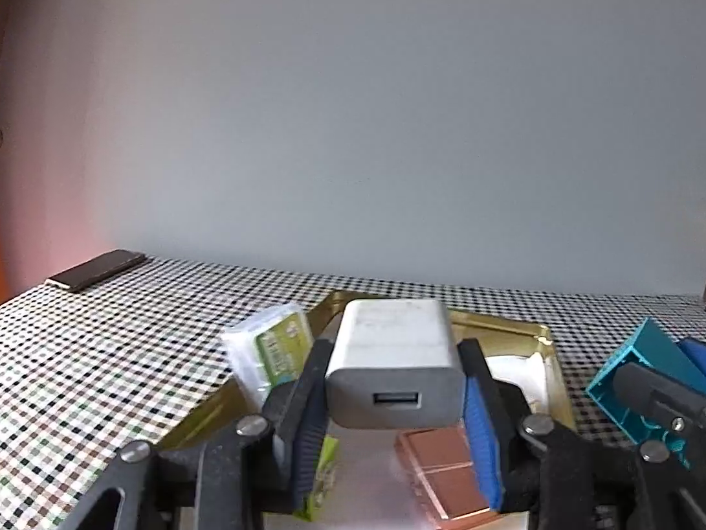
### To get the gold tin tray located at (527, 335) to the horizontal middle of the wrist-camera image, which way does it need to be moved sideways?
Left

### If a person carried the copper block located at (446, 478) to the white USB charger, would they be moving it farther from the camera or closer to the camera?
Closer

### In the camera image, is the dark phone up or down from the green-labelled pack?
Up

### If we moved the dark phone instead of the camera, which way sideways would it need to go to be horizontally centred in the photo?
Right

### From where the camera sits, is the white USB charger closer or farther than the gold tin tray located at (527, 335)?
Closer

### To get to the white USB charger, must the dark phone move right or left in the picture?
Right

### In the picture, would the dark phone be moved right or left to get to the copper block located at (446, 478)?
Right

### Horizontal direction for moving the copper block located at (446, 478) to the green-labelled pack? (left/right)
Left

